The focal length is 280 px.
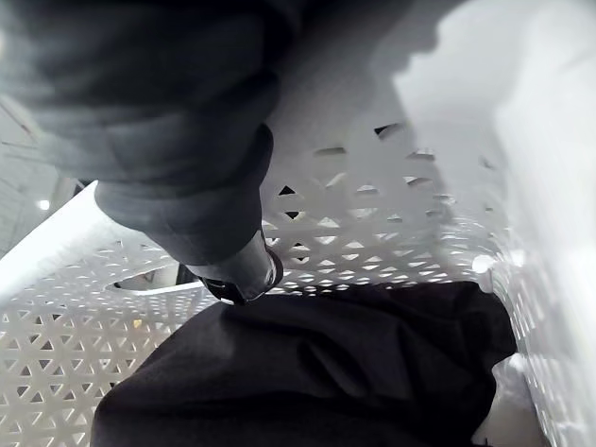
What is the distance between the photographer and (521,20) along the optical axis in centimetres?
4.1

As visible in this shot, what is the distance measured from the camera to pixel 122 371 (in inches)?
9.08

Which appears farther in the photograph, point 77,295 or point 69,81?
point 77,295

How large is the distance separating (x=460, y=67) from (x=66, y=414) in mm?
291

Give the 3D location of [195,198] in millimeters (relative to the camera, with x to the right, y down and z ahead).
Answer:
(-20, -5, 55)

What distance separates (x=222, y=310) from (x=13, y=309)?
5.45 inches

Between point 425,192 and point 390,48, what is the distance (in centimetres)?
4.6

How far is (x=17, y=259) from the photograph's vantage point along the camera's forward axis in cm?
12.0

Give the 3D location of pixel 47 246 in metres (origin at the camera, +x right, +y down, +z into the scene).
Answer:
(-0.095, 0.009, 0.105)

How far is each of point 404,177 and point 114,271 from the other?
13.0cm

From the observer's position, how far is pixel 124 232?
0.088m

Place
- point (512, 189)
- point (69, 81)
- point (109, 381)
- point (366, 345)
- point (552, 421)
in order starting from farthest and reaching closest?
point (109, 381) > point (366, 345) > point (552, 421) > point (512, 189) > point (69, 81)

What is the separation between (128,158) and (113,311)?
0.227 meters

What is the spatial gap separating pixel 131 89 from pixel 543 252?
0.279ft

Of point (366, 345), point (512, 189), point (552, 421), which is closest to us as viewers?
point (512, 189)

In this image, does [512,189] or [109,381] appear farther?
[109,381]

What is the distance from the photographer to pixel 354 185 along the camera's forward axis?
0.261ft

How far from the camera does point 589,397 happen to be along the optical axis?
0.063 m

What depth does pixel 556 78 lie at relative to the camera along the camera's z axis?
0.046m

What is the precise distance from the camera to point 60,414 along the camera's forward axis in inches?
7.46

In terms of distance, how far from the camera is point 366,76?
50 millimetres

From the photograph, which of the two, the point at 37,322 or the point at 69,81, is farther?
the point at 37,322

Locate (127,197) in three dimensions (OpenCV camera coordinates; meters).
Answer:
(-0.033, -0.005, 0.055)
